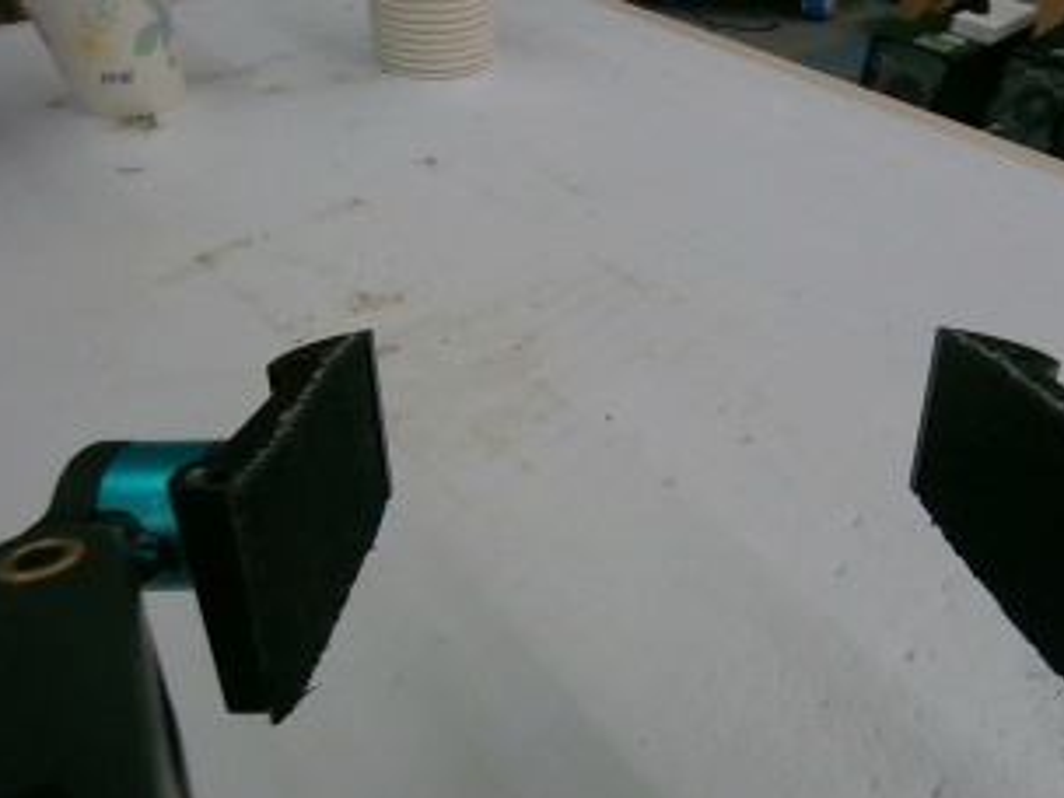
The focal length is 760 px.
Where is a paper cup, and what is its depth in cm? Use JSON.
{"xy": [414, 47], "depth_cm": 43.5}
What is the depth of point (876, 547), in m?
0.215
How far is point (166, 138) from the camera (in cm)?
37.5
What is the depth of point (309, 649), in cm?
8.4
